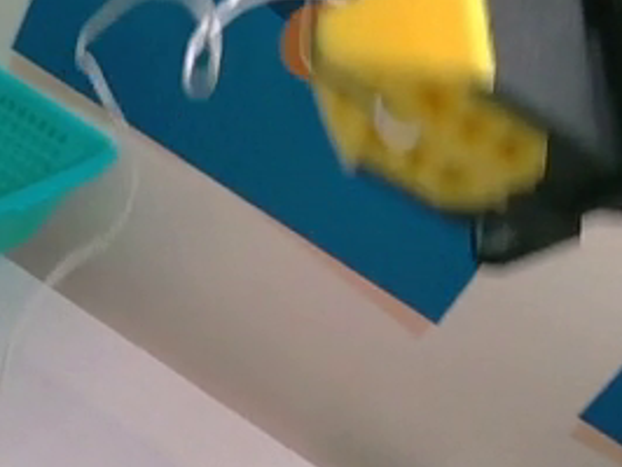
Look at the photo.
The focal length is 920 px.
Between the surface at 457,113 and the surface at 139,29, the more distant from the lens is the surface at 139,29.
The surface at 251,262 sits 75.4 cm from the camera.
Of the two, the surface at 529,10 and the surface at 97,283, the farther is the surface at 97,283.
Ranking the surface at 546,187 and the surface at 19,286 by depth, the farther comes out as the surface at 19,286.
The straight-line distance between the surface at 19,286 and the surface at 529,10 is 54.7 cm.
